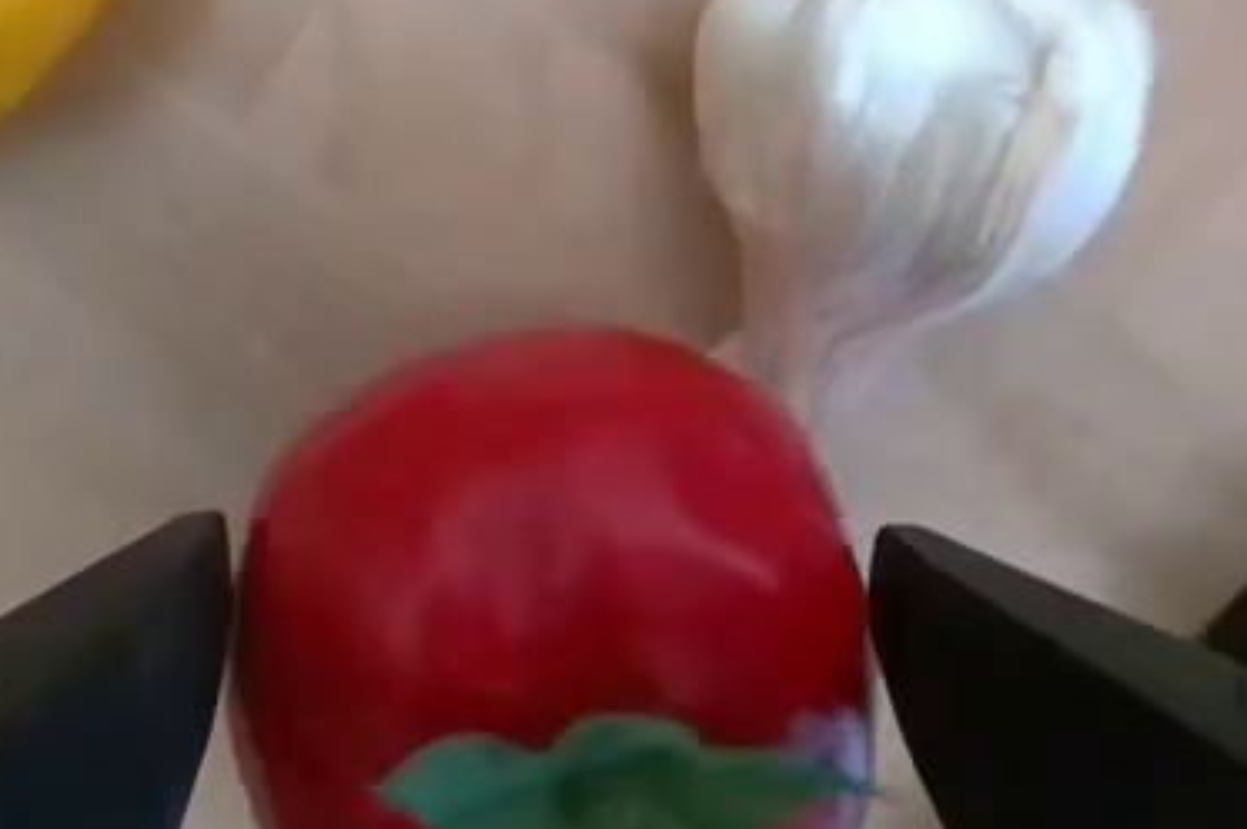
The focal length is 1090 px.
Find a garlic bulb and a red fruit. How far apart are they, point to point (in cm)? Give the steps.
Garlic bulb: at (921, 48), depth ~ 9.5 cm
Red fruit: at (549, 650), depth ~ 8.5 cm
Offset in the image plane ~ 6.0 cm
Depth offset = 9.5 - 8.5 = 1.0 cm
Distance = sqrt(offset in the image plane**2 + depth offset**2) = sqrt(6.0**2 + 1.0**2) = 6.1 cm
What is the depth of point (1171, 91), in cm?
13.5
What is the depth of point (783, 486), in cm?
9.5
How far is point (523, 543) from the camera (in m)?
0.088
